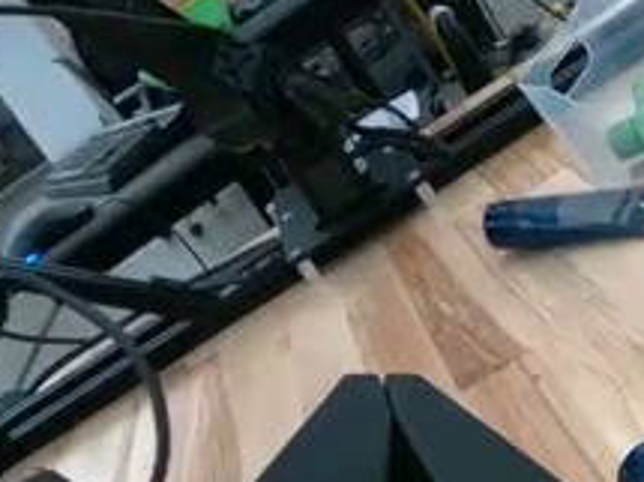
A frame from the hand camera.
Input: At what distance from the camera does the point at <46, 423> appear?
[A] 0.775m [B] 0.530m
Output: A
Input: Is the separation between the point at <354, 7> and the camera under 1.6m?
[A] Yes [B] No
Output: A
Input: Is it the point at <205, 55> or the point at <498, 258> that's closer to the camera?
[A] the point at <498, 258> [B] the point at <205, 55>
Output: A
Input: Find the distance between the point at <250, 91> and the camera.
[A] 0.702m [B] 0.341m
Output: A
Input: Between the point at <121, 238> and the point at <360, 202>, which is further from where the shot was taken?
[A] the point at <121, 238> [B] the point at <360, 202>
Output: A
